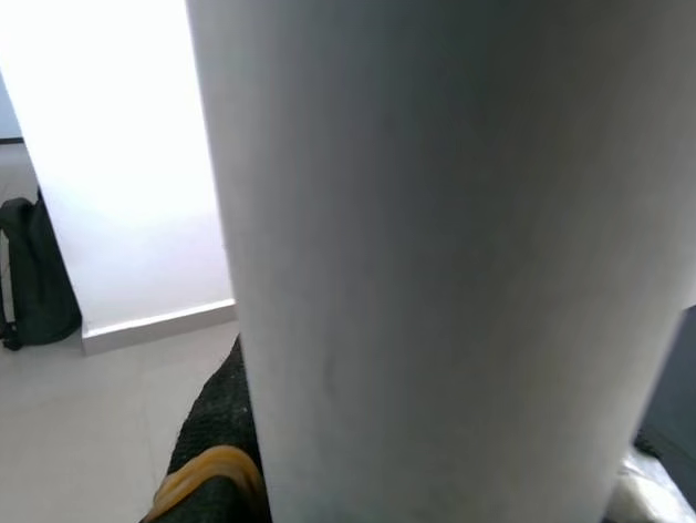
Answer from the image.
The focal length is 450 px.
> What depth would a depth sensor at the camera report for the spot at pixel (682, 243)?
A) 19.0 cm B) 9.5 cm C) 4.8 cm D) 37.9 cm
C) 4.8 cm
> Estimate the true distance between the spot at pixel (363, 428) and the spot at pixel (572, 256).
3.1 cm.
> What's the distance to the spot at pixel (363, 428) from the camera position?
A) 5.5 cm B) 3.3 cm C) 2.0 cm
A) 5.5 cm
> Report the depth value at the spot at pixel (572, 256).
A) 4.6 cm B) 8.3 cm
A) 4.6 cm
> Checking: how far is the spot at pixel (682, 243) from the spot at pixel (454, 52)?
A) 1.7 cm B) 3.2 cm
B) 3.2 cm
> Using depth, how far is the spot at pixel (661, 280) from the spot at pixel (390, 416)?
A) 3.4 cm B) 1.6 cm
A) 3.4 cm
> the camera and the spot at pixel (390, 416) less than 10 cm apart?
A) Yes B) No
A) Yes
> please estimate depth for the spot at pixel (661, 280)
A) 4.9 cm B) 8.8 cm C) 27.7 cm D) 15.6 cm
A) 4.9 cm
